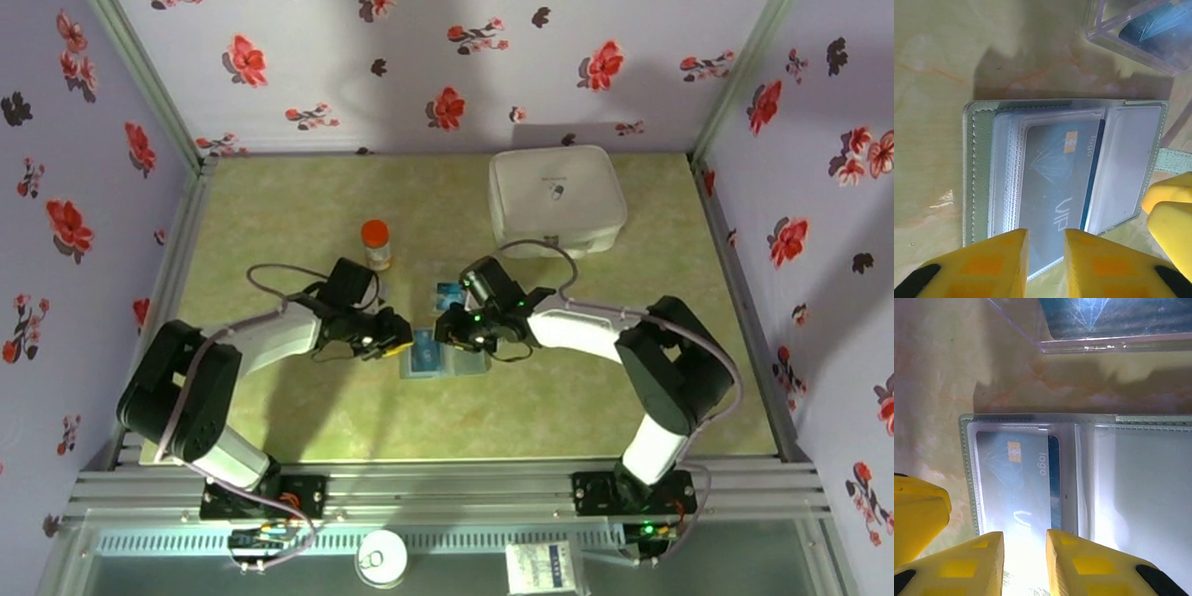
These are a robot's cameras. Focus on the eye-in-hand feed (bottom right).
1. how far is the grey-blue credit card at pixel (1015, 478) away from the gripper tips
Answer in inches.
about 1.7 in
